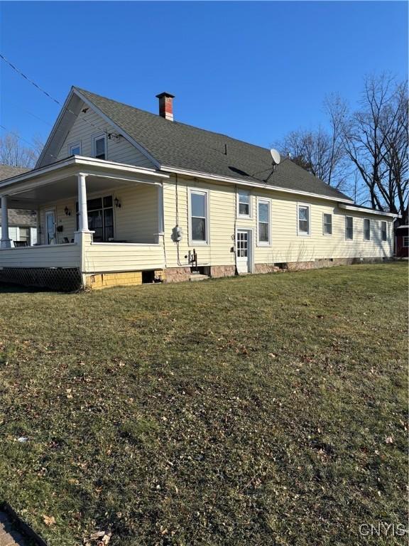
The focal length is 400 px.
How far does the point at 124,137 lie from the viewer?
13.0 m

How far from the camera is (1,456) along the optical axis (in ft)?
9.24

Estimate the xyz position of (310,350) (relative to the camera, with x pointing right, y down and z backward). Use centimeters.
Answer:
(140, 102, -522)

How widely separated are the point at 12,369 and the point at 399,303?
765cm

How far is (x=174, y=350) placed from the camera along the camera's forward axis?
5016 millimetres

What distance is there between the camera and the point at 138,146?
40.4 ft

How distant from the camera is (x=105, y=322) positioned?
248 inches

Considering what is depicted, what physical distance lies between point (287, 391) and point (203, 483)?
1.63 m

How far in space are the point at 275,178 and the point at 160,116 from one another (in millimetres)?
5494

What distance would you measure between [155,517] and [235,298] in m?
6.20

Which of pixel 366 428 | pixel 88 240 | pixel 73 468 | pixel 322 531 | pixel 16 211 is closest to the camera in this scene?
pixel 322 531

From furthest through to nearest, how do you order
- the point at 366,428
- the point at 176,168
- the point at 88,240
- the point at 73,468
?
1. the point at 176,168
2. the point at 88,240
3. the point at 366,428
4. the point at 73,468

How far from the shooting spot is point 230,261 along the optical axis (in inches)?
556

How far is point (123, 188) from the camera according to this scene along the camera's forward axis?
1319cm

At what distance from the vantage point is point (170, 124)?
16234mm

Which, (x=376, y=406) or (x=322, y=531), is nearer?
(x=322, y=531)

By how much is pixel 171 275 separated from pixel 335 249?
34.8 ft

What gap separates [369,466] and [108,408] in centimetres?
214

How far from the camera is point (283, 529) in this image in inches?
87.3

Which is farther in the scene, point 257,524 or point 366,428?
point 366,428

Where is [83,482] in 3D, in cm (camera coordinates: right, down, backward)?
(-78, 135, -254)

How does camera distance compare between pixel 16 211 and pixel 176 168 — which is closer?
pixel 176 168

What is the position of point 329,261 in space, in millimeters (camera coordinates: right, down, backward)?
(6056, -566, -19109)
